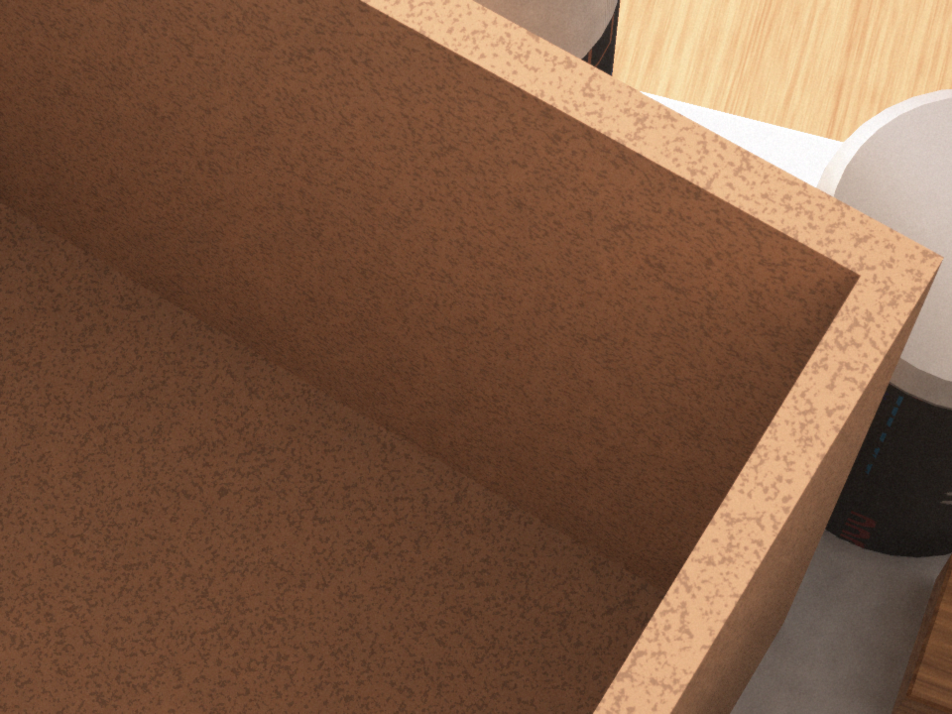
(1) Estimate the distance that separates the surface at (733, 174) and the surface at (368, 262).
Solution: 13.4 centimetres.
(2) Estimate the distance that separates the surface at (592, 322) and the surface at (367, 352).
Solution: 10.6 centimetres.
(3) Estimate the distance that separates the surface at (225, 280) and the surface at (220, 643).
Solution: 8.7 centimetres.
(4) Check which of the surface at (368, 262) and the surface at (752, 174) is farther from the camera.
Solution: The surface at (368, 262).
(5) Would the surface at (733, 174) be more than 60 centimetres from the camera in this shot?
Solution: No.
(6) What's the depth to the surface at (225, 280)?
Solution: 58.1 centimetres.
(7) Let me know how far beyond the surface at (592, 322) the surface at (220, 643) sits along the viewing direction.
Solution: 11.9 centimetres.
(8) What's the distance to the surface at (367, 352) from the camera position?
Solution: 56.7 centimetres.
